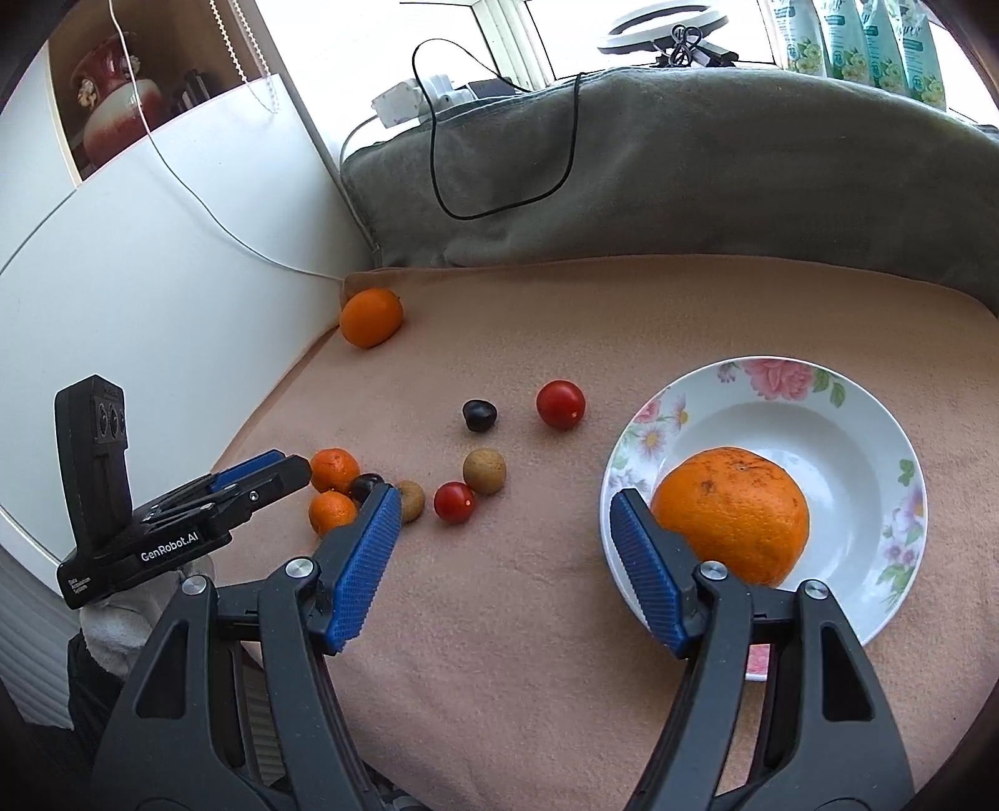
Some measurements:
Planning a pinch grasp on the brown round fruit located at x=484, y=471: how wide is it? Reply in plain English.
roughly 2.6 centimetres
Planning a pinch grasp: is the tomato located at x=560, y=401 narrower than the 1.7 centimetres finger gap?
no
